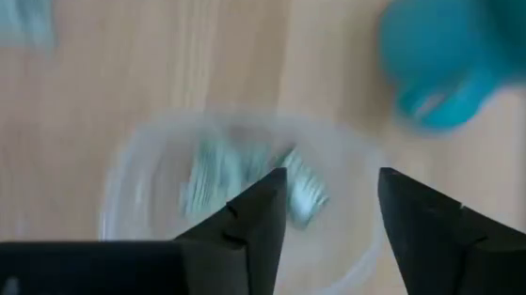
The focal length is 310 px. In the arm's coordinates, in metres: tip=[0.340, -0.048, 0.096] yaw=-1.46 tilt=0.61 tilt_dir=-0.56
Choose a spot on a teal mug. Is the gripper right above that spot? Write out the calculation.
Teal mug: at (484, 26)
Spot straight below the gripper: (258, 171)
Offset right in the image ~ 0.094 m
Offset up in the image ~ 0.077 m
Image right, in the arm's axes = (cos(yaw), sin(yaw)) = (cos(-1.46), sin(-1.46)) = (0.111, -0.994)
Image up, in the arm's axes = (-sin(yaw), cos(yaw)) = (0.994, 0.111)
Move = offset right * image right + offset up * image up = 0.094 * (0.111, -0.994) + 0.077 * (0.994, 0.111) = (0.087, -0.085) m
New position = tip + move = (0.340, -0.048) + (0.087, -0.085) = (0.427, -0.133) m
Distance to move = sqrt(0.087**2 + (-0.085)**2) = 0.122 m
Lined up (within 0.02 m)? 0.122 >= 0.02, so no
